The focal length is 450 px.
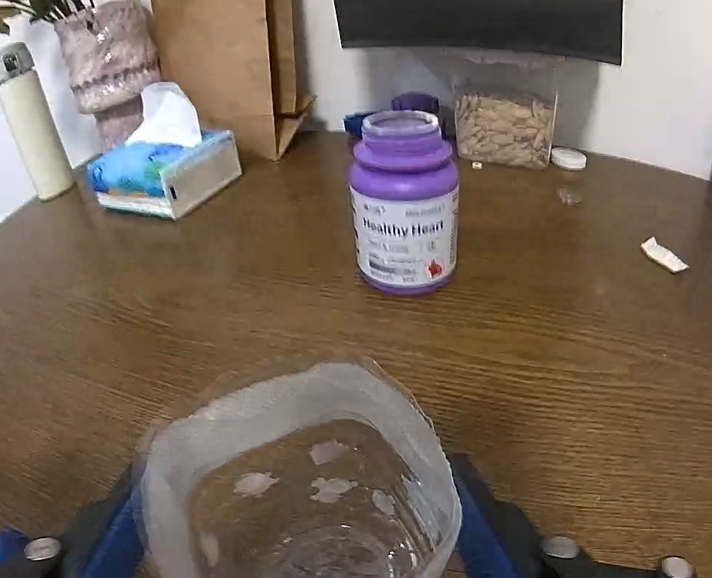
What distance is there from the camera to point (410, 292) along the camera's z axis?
266 mm

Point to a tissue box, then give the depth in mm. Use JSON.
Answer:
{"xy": [162, 172], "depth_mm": 356}

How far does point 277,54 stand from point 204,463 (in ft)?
1.503

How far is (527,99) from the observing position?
0.382 metres

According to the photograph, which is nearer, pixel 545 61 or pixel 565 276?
pixel 565 276

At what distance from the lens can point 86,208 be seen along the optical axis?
450mm

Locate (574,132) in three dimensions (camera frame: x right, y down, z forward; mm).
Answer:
(260, -188, 461)

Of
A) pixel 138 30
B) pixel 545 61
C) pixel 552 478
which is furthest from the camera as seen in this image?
pixel 138 30

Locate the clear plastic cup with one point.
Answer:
[300, 520]

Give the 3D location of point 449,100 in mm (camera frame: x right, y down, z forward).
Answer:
(113, -222, 485)

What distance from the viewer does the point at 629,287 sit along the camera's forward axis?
0.263 meters

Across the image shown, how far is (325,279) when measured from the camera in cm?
28.9

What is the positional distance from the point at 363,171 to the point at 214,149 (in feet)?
0.747

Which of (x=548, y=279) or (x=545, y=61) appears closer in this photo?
(x=548, y=279)

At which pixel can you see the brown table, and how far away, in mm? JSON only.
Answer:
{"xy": [599, 426], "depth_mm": 184}

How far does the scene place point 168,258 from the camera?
1.087 feet

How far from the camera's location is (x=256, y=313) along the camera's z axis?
0.882 feet

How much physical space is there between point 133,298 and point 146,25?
16.57 inches

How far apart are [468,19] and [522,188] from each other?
0.157 metres

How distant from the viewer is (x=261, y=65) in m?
0.429
